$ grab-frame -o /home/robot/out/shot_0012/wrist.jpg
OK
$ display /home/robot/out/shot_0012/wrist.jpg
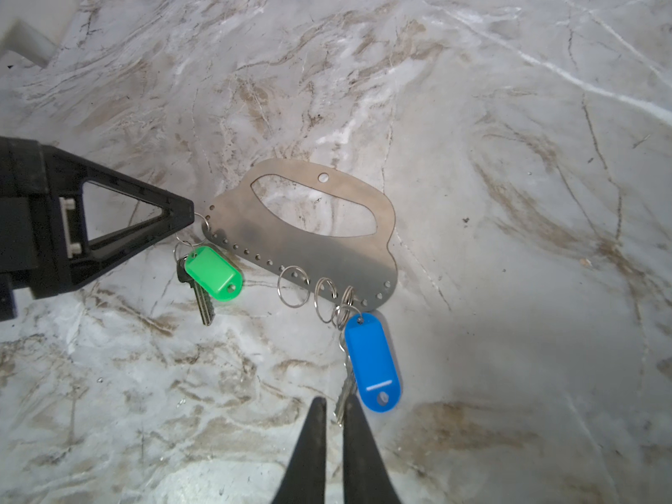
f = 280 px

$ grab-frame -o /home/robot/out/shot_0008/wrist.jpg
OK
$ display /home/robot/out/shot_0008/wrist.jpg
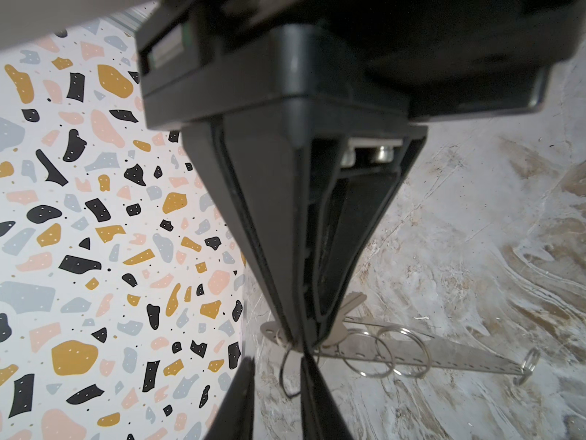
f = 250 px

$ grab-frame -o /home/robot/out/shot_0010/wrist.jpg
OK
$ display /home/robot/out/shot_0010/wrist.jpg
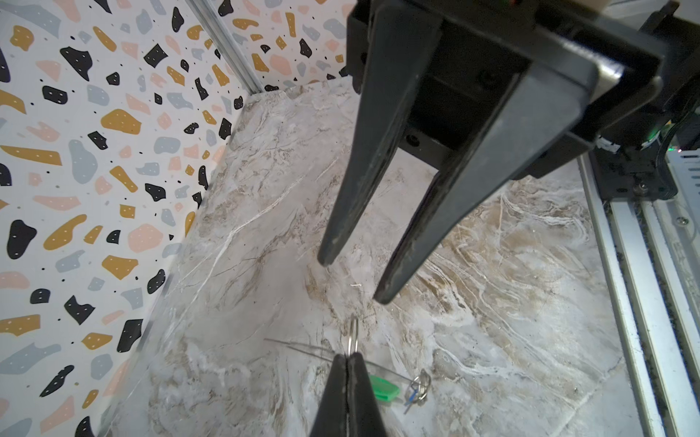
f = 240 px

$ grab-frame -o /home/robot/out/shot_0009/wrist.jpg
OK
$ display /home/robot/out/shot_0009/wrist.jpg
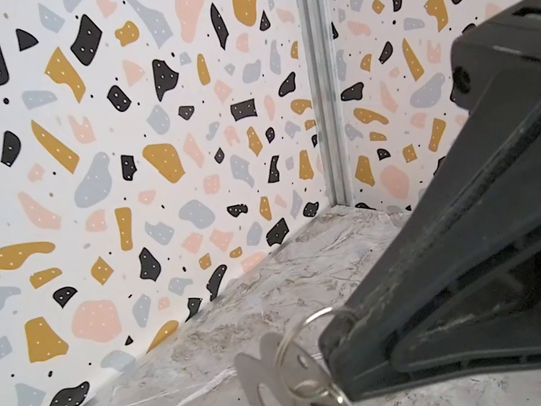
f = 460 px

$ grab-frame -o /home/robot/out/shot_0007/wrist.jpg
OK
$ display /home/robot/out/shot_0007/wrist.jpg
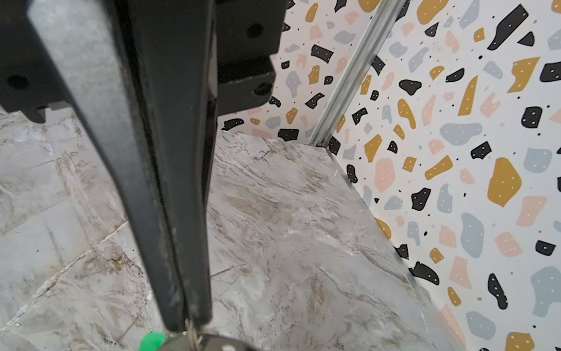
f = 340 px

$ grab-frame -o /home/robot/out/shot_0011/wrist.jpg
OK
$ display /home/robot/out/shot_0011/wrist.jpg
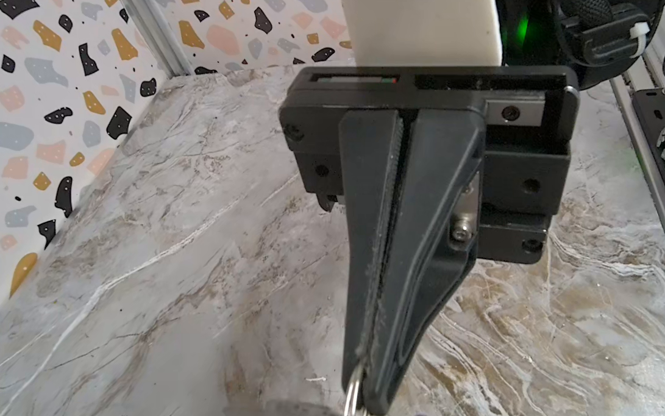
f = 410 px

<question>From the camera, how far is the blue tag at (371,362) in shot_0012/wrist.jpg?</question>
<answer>Close to 15.5 cm.</answer>
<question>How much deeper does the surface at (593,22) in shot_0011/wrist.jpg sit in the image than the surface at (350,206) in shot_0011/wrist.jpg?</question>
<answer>My estimate is 7.0 cm.</answer>
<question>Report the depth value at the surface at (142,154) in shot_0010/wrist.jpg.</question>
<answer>49.1 cm, roughly.</answer>
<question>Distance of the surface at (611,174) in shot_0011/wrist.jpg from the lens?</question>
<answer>That's 40.5 cm.</answer>
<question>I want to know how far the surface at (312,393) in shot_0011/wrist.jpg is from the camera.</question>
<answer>Estimated at 35.4 cm.</answer>
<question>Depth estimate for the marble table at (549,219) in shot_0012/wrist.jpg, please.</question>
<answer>16.8 cm from the camera.</answer>
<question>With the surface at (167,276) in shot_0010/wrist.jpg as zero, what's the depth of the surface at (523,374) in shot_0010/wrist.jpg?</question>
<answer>Just about -25.8 cm.</answer>
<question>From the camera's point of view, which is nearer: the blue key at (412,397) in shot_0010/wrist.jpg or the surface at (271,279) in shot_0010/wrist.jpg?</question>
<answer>The blue key at (412,397) in shot_0010/wrist.jpg is the nearer one.</answer>
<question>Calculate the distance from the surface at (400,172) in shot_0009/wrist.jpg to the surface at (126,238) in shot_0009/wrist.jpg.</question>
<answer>I get 47.6 cm.</answer>
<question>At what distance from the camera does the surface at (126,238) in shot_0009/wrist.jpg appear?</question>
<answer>I'd estimate 58.9 cm.</answer>
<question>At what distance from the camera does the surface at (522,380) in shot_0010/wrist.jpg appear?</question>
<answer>Looks like 27.8 cm.</answer>
